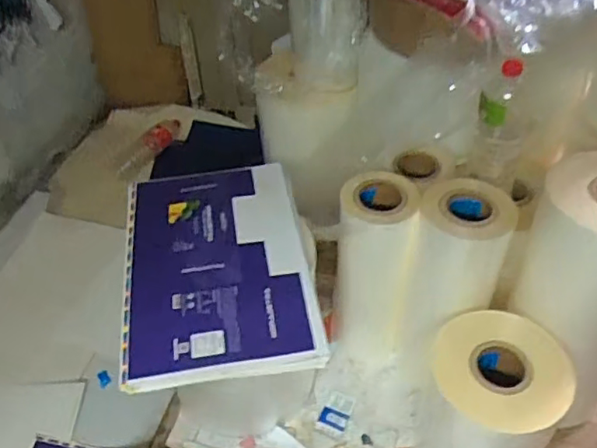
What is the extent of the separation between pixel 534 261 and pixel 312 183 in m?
0.501

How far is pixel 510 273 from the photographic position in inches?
40.97

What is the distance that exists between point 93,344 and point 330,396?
668 mm

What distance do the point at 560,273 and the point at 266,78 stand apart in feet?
2.303

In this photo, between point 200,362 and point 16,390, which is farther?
point 16,390

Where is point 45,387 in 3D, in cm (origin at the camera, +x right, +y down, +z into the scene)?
(-61.0, 39.5, 139.9)

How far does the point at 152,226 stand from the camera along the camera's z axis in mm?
1035

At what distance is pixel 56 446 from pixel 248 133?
1.309 m

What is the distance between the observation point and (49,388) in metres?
1.396

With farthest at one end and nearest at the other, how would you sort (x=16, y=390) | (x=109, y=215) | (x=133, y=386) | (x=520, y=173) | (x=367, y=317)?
(x=109, y=215)
(x=16, y=390)
(x=367, y=317)
(x=520, y=173)
(x=133, y=386)

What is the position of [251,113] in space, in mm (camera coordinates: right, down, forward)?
(-175, -412, 2154)

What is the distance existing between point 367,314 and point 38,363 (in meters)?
0.848

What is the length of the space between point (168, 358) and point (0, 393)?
0.809 metres

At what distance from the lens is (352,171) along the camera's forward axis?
125.8 cm

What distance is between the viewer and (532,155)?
1085mm

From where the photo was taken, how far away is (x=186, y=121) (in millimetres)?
2172

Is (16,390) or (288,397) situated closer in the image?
(288,397)

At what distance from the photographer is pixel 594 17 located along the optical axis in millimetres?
980

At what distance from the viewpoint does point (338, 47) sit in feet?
4.035

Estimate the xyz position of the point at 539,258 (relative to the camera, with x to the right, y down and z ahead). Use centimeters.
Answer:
(41.9, 6.0, 100.9)

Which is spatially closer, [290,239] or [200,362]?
[200,362]

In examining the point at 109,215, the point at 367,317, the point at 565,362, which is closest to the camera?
the point at 565,362

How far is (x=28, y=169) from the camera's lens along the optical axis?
1.890m
